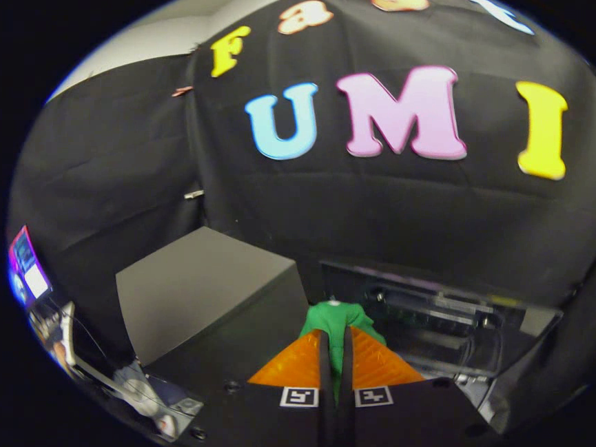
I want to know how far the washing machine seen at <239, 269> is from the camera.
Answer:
I can't see the washing machine here.
Tell me the distance between the camera and the black cloth wall seen at <408, 211>.
Answer:
The z-distance from the camera to the black cloth wall seen at <408, 211> is 0.611 meters.
Out of the surface at <402, 297> and the surface at <264, 70>, which one is the farther away?
Answer:
From the camera's viewpoint, the farther of the surface at <402, 297> and the surface at <264, 70> is the surface at <264, 70>.
